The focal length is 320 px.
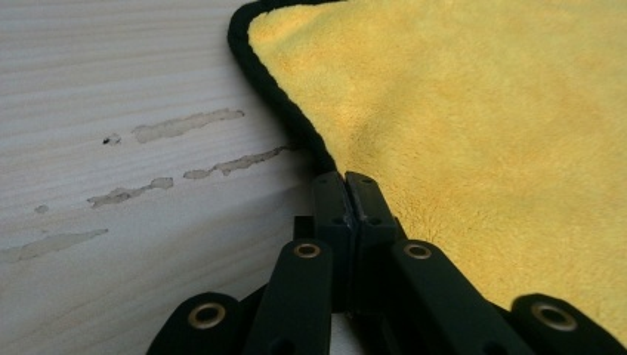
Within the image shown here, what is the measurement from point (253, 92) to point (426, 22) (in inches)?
4.87

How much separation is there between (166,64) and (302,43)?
0.067 m

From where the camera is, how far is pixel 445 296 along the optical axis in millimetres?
57

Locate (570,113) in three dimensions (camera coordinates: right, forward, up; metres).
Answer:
(0.158, 0.196, 0.040)

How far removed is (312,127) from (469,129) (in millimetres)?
92

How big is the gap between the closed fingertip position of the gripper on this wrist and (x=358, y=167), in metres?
0.022

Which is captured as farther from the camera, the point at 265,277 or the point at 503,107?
the point at 503,107

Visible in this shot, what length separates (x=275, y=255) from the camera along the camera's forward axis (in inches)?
4.82

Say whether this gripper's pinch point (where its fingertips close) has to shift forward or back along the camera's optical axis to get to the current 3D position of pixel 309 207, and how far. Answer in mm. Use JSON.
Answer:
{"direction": "forward", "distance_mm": 20}

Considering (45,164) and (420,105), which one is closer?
(45,164)

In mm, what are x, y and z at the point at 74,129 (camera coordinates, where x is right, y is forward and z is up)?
(-94, 125, 19)

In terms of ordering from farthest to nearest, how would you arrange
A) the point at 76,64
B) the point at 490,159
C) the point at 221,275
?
the point at 490,159 → the point at 76,64 → the point at 221,275

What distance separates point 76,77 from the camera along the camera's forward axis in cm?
13.4

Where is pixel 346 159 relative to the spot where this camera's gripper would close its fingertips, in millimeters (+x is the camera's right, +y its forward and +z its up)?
(4, 19, 15)

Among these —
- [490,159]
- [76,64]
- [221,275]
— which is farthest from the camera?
[490,159]

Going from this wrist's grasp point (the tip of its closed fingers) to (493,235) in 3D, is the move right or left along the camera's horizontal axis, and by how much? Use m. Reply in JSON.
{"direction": "right", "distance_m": 0.065}

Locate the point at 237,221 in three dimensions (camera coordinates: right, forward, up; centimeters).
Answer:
(-3.0, 12.5, -1.7)

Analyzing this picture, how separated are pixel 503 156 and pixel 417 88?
0.057 meters

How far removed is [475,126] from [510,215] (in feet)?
0.169

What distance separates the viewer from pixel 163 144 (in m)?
0.130

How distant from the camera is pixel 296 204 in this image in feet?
0.435

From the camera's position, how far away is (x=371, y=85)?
16.7 centimetres

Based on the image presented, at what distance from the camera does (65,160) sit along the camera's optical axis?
0.391 feet

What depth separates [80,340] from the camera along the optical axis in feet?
0.322

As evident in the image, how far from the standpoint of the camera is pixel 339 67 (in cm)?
16.6

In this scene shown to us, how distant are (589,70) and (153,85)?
276mm

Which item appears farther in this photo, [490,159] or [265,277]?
[490,159]
